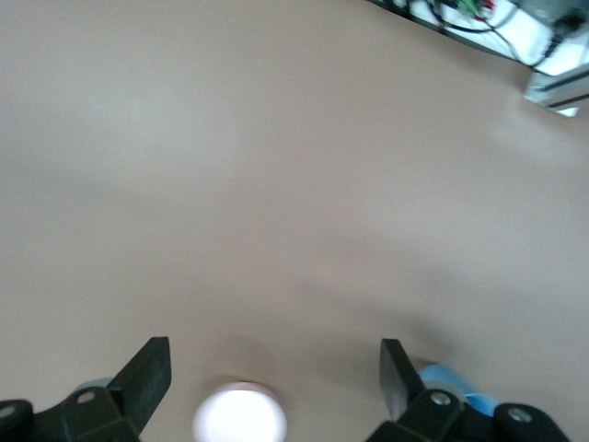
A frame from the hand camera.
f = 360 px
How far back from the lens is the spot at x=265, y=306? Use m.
0.558m.
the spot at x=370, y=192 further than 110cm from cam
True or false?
False.
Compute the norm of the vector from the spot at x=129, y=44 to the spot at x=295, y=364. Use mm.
540mm.
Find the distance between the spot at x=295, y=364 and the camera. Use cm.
57.1cm.
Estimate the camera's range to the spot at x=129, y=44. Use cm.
50.5cm.
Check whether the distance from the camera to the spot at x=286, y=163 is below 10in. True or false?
False.
